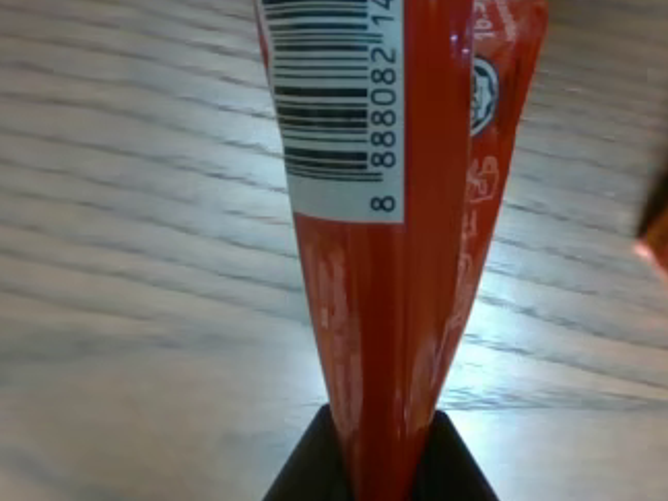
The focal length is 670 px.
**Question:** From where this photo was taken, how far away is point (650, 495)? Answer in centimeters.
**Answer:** 16.5 cm

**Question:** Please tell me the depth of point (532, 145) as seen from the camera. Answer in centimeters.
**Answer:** 12.4 cm

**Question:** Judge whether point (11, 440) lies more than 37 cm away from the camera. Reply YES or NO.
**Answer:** NO

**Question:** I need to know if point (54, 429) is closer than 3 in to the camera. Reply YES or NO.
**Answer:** NO

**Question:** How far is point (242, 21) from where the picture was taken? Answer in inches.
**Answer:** 4.7 in

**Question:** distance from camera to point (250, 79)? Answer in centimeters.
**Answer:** 12.4 cm

